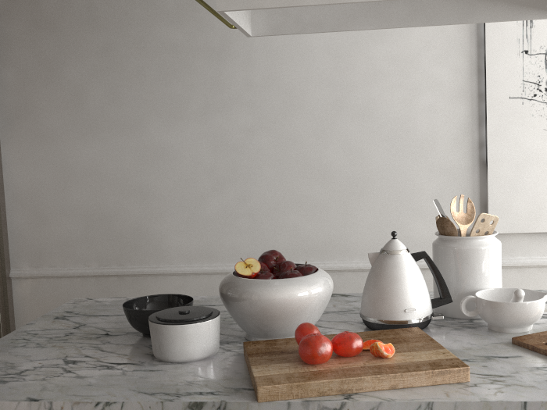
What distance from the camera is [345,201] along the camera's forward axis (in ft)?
10.3

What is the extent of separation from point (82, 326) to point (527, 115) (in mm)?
2075

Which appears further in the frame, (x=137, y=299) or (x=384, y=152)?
(x=384, y=152)

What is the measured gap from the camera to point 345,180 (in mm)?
3133

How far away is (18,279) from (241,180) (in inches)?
47.5

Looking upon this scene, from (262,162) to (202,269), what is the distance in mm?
579

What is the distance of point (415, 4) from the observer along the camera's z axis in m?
1.87

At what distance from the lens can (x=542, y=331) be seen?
1588mm

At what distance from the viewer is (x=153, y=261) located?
3291mm

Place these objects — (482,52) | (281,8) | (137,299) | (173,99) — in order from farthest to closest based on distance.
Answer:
(173,99)
(482,52)
(281,8)
(137,299)

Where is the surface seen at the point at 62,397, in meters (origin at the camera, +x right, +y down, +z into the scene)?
(-0.40, 0.36, 1.32)

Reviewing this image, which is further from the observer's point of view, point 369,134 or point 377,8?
point 369,134

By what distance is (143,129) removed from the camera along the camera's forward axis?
3.24 meters

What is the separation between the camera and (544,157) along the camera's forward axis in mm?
2970

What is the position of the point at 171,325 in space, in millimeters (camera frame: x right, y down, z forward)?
(-216, 255, 1474)

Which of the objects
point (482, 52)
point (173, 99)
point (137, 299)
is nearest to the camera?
point (137, 299)

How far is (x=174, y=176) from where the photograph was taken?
324cm

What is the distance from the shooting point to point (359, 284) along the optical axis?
3.17 metres

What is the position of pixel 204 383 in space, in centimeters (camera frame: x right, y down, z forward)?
(-13, 35, 136)

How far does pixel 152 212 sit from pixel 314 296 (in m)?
1.84

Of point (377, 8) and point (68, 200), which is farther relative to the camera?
point (68, 200)

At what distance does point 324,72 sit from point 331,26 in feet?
3.94

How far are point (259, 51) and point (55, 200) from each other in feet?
3.93
